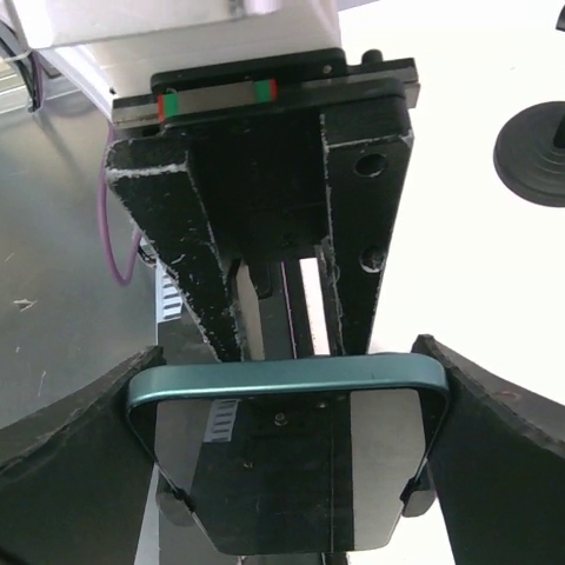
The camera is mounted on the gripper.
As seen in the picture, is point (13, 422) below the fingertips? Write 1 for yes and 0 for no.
1.
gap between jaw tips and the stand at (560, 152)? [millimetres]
Distance is 417 millimetres.
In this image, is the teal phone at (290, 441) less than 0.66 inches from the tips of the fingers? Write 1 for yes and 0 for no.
0
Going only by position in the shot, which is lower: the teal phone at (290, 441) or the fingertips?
The teal phone at (290, 441) is lower in the shot.
